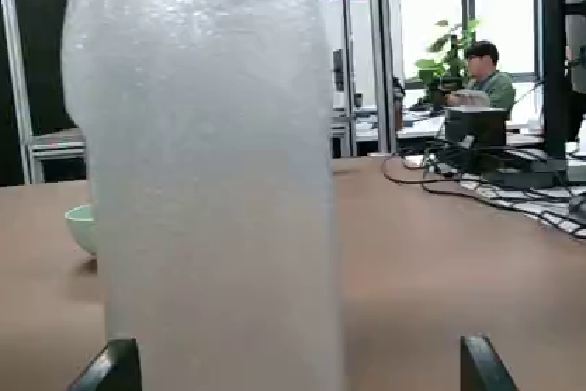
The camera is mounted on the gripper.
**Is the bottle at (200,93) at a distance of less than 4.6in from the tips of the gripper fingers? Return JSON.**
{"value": true}

